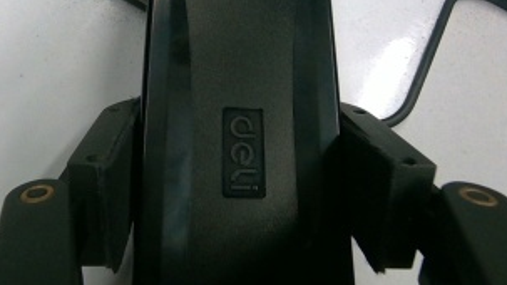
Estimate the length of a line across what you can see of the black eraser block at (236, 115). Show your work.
Real span ≈ 4.4 cm
Edge pixels: (143, 115), (337, 115)
Apparent span = 337 − 143 = 194 px
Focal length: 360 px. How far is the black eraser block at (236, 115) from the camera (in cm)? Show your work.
Distance = focal length × real span / apparent span = 360 × 4.4 / 194 = 8.2 cm
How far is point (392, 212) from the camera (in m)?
0.07
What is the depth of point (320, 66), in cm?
8.5
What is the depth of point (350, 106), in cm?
9.3
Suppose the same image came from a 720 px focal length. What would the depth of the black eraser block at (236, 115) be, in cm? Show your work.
Distance = focal length × real span / apparent span = 720 × 4.4 / 194 = 16.3 cm
